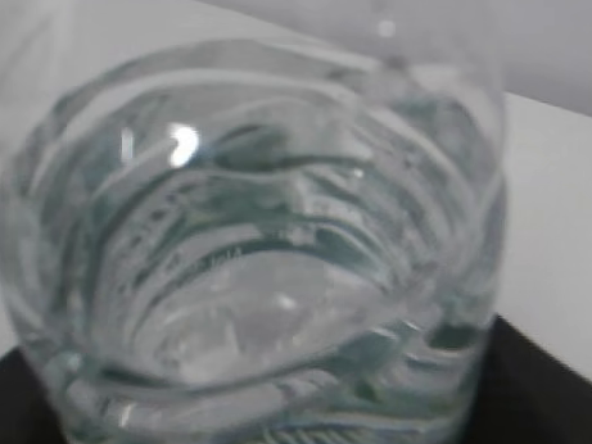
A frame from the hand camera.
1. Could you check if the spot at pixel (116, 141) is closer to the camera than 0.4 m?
Yes.
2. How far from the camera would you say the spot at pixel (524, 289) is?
0.253 m.
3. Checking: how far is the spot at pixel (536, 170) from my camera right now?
0.317 m.
